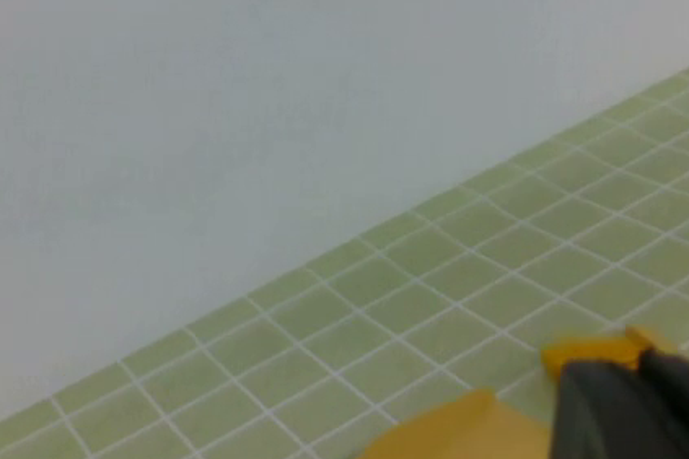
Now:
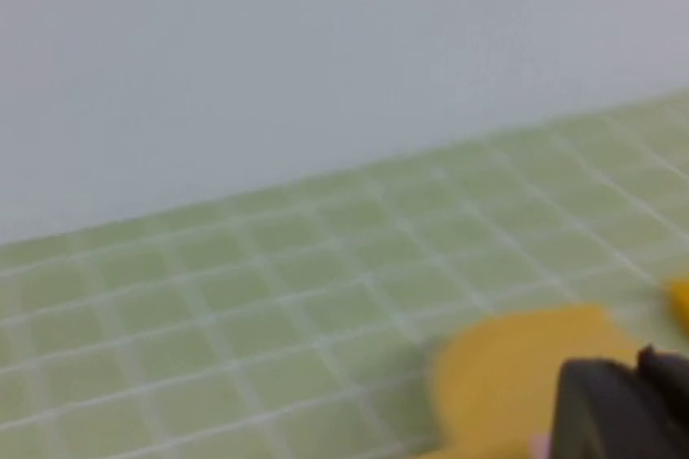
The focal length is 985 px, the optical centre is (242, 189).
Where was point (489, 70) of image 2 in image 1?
[342, 176]
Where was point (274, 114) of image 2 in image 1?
[150, 269]
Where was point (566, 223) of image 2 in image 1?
[444, 307]
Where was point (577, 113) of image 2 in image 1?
[434, 191]
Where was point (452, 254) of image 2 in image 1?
[346, 366]
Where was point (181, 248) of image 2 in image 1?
[88, 423]
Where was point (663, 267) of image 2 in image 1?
[539, 331]
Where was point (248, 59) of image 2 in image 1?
[111, 226]
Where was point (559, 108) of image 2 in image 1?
[417, 192]
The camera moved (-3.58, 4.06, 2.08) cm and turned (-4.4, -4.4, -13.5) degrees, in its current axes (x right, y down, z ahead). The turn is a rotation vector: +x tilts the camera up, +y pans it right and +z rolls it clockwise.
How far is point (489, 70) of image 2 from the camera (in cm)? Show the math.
Match in image 1: (342, 176)
Lens distortion: small
With the camera's turn undone = (342, 176) rotated by (4.4, 4.4, 13.5) degrees = (428, 133)
Parallax in y = 133 - 70 = 63 px
Pixels from centre = 133 - 189 = -56 px
Depth = (focal length · move down - pixels from centre · move ahead) / parallax = (985 · 4.06 - (-56) · 2.08) / 63 = (3999.1 - (-116.48)) / 63 = 4115.58 / 63 = 65.3 cm
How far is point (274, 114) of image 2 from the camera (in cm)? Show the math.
Match in image 1: (150, 269)
Lens distortion: small
With the camera's turn undone = (150, 269) rotated by (4.4, 4.4, 13.5) degrees = (218, 179)
Parallax in y = 179 - 114 = 65 px
Pixels from centre = 179 - 189 = -10 px
Depth = (focal length · move down - pixels from centre · move ahead) / parallax = (985 · 4.06 - (-10) · 2.08) / 65 = (3999.1 - (-20.8)) / 65 = 4019.9 / 65 = 61.8 cm
